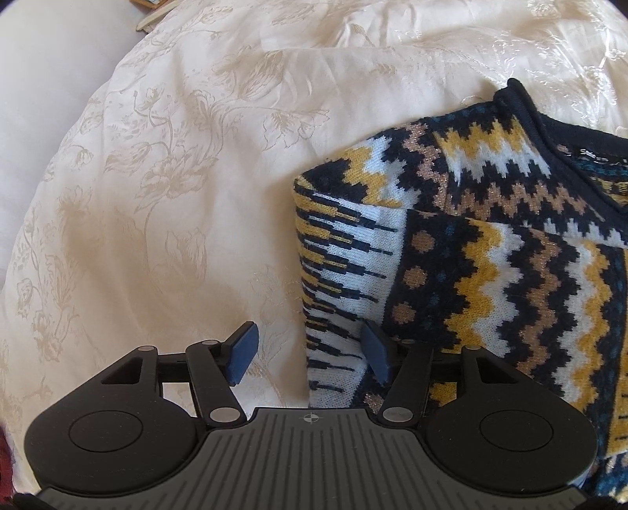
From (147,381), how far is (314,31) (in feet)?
1.039

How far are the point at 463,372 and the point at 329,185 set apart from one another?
11.7 centimetres

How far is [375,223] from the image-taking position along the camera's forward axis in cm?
14.5

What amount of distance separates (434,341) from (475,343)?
20 mm

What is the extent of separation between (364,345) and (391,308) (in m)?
0.023

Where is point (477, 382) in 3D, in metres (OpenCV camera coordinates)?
(0.047, 0.034, 0.068)

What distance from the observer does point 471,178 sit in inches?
5.49

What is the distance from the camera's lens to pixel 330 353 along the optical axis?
0.138 metres

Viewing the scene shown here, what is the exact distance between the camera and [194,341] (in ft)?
0.526

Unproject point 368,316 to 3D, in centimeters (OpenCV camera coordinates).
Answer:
(2.8, 2.6, 13.8)

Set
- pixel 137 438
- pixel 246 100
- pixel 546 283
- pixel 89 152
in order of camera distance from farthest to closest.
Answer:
pixel 89 152
pixel 246 100
pixel 546 283
pixel 137 438

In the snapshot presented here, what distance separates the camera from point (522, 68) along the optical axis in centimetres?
14.3

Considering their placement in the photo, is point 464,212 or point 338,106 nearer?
point 464,212

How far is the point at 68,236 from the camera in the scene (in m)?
0.226

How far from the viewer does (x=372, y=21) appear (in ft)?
0.625

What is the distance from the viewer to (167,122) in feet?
0.830

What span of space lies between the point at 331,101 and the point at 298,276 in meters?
0.118

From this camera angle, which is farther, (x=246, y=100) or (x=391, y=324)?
(x=246, y=100)

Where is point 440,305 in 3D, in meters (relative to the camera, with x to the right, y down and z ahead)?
(0.061, 0.021, 0.125)

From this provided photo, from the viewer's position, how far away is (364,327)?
5.10 inches

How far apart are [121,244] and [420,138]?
228mm

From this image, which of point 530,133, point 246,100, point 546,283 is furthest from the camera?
point 246,100

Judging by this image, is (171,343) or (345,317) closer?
(345,317)
